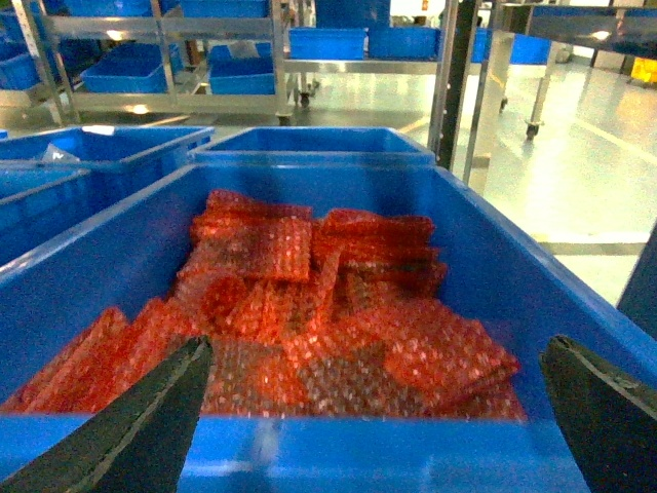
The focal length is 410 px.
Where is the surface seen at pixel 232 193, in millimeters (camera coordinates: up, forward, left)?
(81, 541, 136)

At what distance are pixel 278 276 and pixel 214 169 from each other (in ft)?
0.760

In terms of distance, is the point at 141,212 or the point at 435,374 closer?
the point at 435,374

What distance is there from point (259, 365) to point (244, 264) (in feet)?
0.541

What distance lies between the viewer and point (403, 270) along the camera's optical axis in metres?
0.481

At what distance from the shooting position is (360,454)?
0.129 meters

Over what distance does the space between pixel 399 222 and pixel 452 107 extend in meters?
0.418

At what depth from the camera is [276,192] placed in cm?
57.9

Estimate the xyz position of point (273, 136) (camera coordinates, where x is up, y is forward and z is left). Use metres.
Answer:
(0.289, 0.997, 0.150)

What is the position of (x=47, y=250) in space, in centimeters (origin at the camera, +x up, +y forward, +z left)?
(0.4, 27.9, 19.6)

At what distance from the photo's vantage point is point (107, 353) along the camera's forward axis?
274mm

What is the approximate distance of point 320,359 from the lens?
0.297 metres

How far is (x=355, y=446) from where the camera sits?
5.17 inches

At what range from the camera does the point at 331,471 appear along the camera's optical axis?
124 millimetres

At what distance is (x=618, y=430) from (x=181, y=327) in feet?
0.933

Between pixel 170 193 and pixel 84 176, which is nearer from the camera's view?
pixel 170 193

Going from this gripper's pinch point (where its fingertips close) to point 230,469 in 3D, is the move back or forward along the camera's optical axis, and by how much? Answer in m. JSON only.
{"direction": "forward", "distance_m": 0.023}

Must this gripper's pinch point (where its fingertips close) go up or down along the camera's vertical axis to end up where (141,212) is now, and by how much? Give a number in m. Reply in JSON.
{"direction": "up", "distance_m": 0.065}

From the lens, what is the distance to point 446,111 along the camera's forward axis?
0.808 m

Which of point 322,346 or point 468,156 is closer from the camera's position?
point 322,346

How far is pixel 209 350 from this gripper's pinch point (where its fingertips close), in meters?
0.041

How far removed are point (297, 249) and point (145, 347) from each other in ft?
0.709

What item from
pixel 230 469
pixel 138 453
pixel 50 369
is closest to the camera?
pixel 138 453

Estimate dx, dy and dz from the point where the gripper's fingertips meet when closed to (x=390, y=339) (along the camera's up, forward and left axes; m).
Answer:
(-0.039, 0.200, -0.031)

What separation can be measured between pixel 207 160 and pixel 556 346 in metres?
0.552

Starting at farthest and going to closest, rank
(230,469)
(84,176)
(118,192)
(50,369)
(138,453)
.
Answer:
(118,192)
(84,176)
(50,369)
(230,469)
(138,453)

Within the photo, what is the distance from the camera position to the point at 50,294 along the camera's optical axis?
27.5cm
